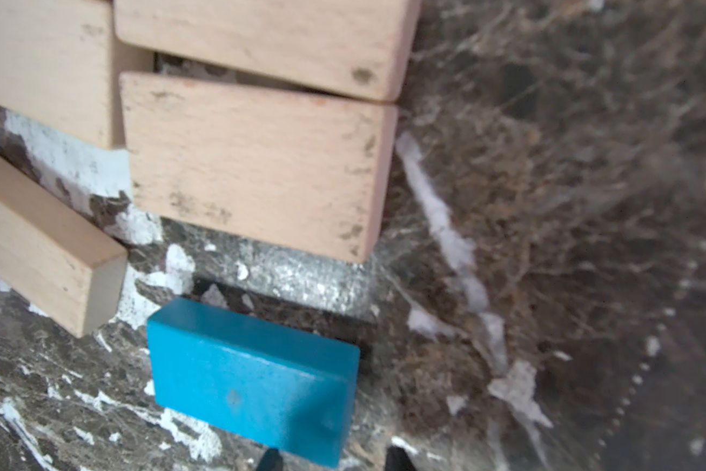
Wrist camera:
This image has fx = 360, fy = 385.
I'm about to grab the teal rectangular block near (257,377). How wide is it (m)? 0.032
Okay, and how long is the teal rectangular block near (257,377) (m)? 0.061
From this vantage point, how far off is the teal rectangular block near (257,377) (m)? 0.097
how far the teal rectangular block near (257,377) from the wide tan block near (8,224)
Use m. 0.088
